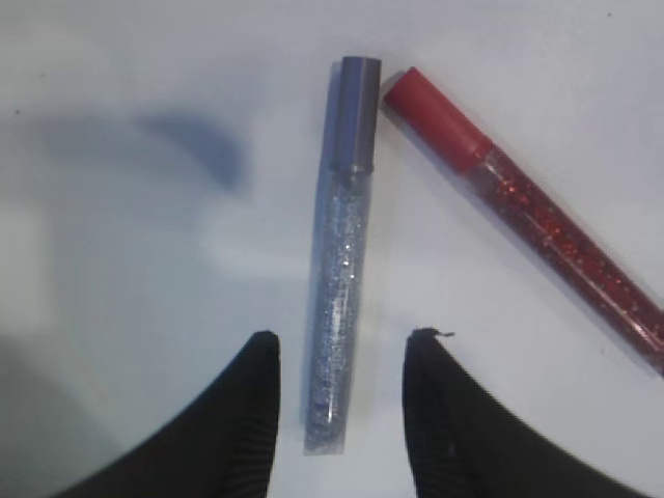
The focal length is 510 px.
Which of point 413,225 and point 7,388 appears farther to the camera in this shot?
point 7,388

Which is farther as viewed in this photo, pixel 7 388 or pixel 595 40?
pixel 7 388

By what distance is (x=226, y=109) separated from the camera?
160 mm

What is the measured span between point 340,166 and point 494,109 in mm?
49

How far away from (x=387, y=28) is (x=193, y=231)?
8.9 centimetres

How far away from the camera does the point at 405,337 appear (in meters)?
0.173

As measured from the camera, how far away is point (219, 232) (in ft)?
0.556

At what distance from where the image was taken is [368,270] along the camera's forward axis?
0.169 meters

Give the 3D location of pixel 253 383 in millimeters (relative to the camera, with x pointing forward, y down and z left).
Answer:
(93, 27, 14)

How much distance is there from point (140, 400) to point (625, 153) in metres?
0.181

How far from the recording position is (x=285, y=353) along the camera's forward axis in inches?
6.99

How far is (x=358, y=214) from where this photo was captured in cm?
15.7

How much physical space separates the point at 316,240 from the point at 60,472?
13.6 centimetres

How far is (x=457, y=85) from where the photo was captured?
0.505ft

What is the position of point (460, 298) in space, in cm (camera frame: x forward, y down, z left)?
(16.9, 2.2, -4.2)

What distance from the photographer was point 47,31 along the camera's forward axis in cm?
15.9

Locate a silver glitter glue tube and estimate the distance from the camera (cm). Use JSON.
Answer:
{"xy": [341, 260], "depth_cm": 16.1}
